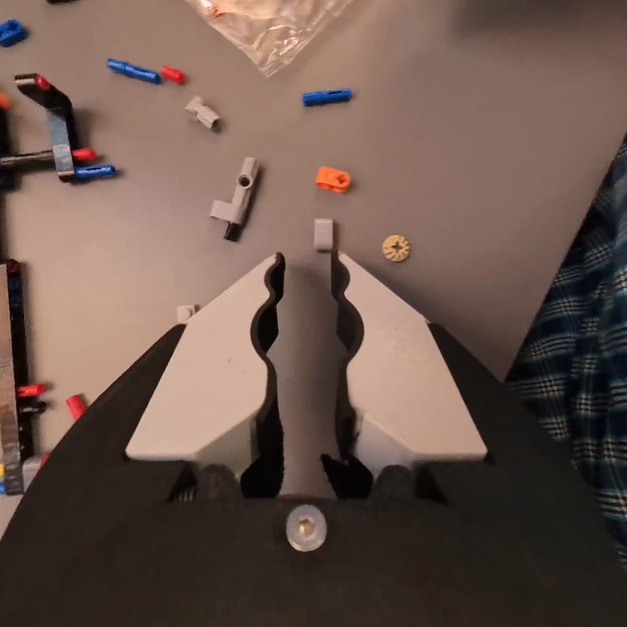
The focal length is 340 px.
distance from camera to the point at (253, 405)?
73 millimetres.
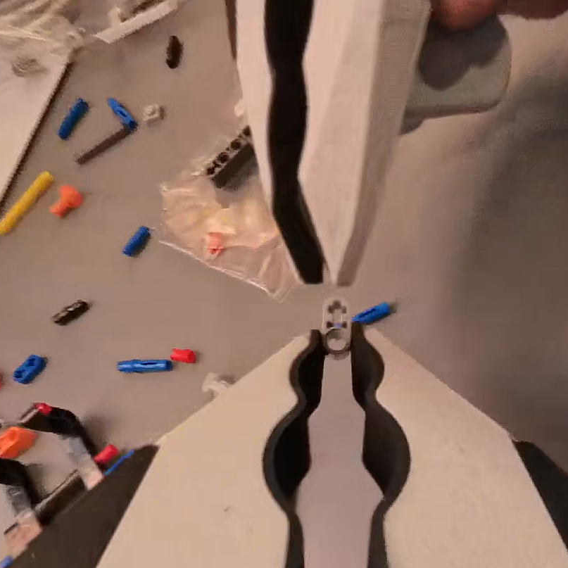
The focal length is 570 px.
distance from camera to the point at (495, 68)?
154 millimetres.
